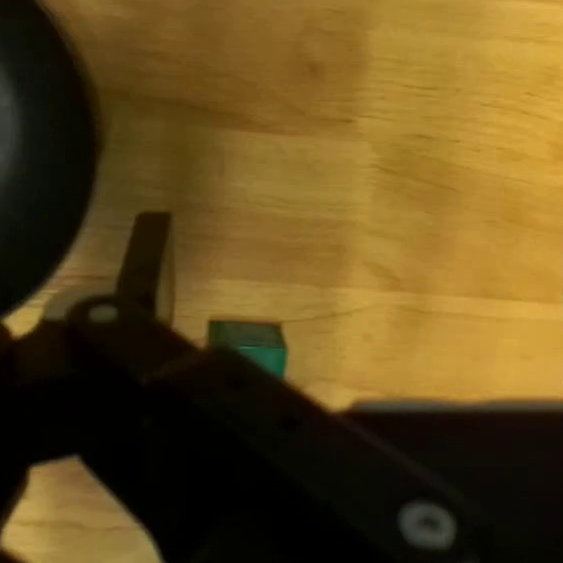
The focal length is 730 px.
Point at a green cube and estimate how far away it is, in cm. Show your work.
Position in the image: (256, 336)
Endpoints: (213, 320), (287, 355)
Apparent span = √((287 − 213)² + (355 − 320)²) = 82 px
Real span ≈ 4.0 cm
Depth = focal length × real span ÷ apparent span = 730 × 4.0 ÷ 82 = 35.6 cm
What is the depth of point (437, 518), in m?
0.068
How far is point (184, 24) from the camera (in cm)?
33.5
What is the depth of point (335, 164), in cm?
35.4
